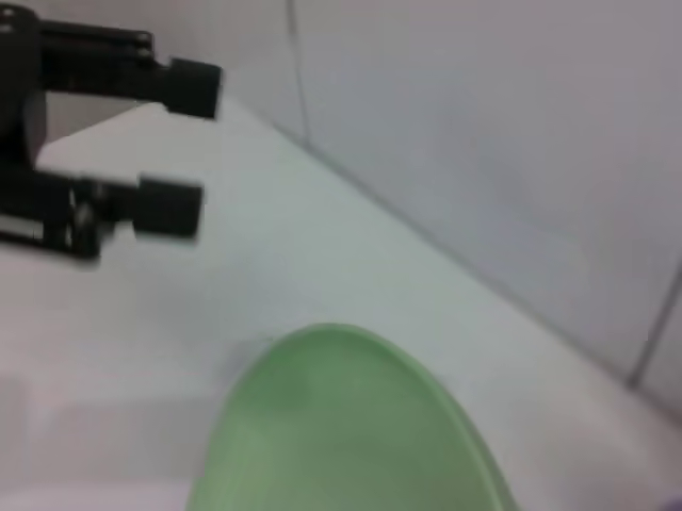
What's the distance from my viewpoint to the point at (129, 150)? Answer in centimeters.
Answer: 71.0 centimeters.
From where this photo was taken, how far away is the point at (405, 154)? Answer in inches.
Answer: 21.3 inches.
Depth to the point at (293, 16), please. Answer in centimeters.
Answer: 57.6 centimeters.
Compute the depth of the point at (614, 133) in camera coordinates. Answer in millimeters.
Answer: 369 millimeters.
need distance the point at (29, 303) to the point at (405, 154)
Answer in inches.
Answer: 13.4 inches.
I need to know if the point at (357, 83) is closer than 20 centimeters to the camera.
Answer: Nope.
